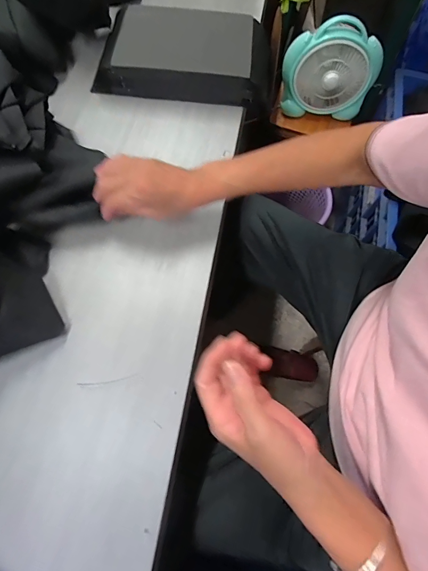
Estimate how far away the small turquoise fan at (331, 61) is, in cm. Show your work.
Edge pixels: (338, 15), (338, 121)
Real size ~ 27.1 cm
Size in the image = 121 - 15 = 106 px
Focal length ~ 350 px
Distance = focal length * real size / size in the image = 350 * 27.1 / 106 = 89.5 cm
